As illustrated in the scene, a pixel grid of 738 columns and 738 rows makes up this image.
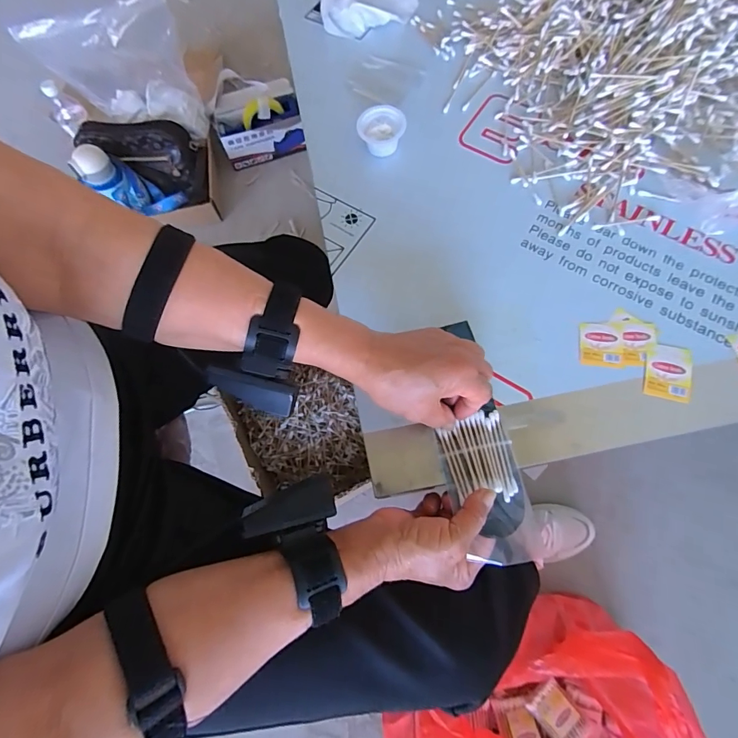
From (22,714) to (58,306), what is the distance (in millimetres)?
217

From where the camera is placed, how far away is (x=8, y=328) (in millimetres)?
186

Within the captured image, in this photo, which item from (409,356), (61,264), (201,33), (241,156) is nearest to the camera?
(61,264)

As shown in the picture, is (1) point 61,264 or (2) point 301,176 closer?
(1) point 61,264

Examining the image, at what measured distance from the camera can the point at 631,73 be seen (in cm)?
43.8

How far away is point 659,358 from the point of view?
382 millimetres

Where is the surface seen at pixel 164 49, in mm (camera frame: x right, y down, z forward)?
(-394, -615, 790)

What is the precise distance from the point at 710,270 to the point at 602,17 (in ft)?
1.024

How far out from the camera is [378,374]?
309 millimetres

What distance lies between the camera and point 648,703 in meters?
0.514

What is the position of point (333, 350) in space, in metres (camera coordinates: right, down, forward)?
(-0.026, -0.013, 0.303)

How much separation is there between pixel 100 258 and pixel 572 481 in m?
0.806

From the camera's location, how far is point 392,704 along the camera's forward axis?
31.6cm

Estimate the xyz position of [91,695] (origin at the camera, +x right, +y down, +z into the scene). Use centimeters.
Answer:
(-14.4, 17.0, 21.4)

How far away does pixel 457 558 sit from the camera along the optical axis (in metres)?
0.307

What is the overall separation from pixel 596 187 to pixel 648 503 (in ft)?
2.008

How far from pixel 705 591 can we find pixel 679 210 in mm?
701

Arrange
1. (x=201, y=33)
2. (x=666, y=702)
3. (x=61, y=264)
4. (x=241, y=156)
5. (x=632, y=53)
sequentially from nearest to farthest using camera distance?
(x=61, y=264) → (x=666, y=702) → (x=632, y=53) → (x=241, y=156) → (x=201, y=33)

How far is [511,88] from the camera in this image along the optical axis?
489mm

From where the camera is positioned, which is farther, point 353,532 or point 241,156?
point 241,156

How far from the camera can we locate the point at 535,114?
18.66 inches

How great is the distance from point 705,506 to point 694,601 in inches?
6.63
